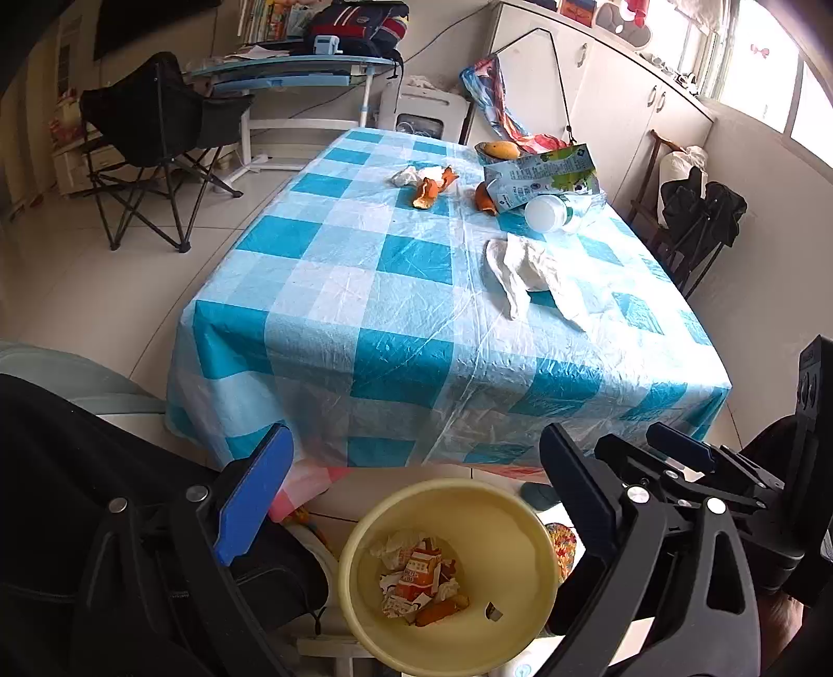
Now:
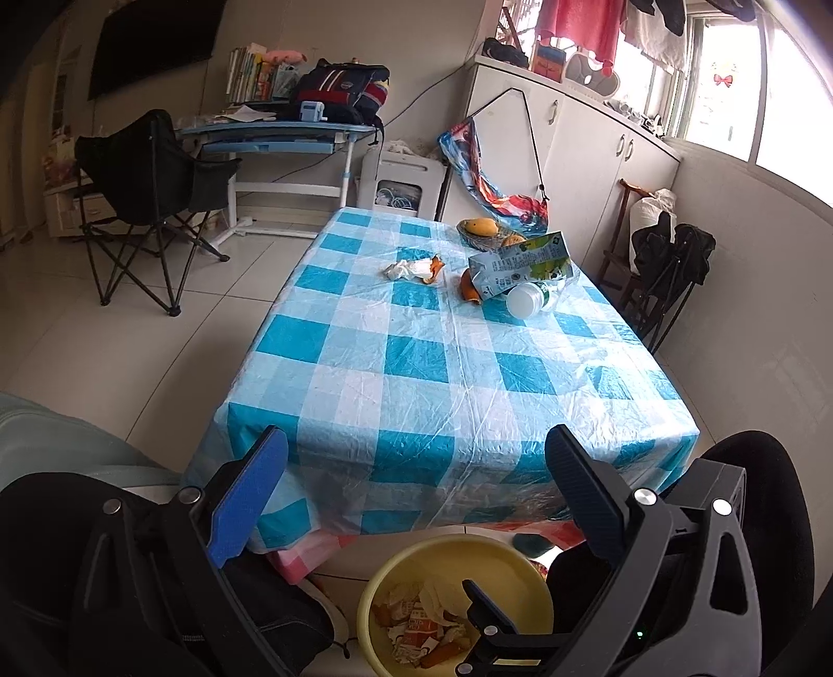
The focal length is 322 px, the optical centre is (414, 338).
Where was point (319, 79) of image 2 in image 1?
[333, 15]
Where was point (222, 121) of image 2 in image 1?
[233, 60]
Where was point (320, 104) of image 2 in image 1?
[335, 38]
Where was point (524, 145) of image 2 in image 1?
[550, 86]
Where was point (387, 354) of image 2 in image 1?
[383, 252]
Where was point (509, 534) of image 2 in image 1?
[519, 482]
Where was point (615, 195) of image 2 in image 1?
[645, 146]
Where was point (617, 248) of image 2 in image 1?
[645, 199]
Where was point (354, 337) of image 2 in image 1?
[347, 235]
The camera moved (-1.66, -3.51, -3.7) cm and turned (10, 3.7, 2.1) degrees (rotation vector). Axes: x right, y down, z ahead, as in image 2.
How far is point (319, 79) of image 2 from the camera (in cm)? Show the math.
Same point in image 1: (333, 15)
Lens distortion: too large to triangulate
Depth ~ 82.5 cm
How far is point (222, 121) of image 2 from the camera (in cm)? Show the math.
Same point in image 1: (233, 60)
Lens distortion: too large to triangulate
Depth ~ 81.9 cm
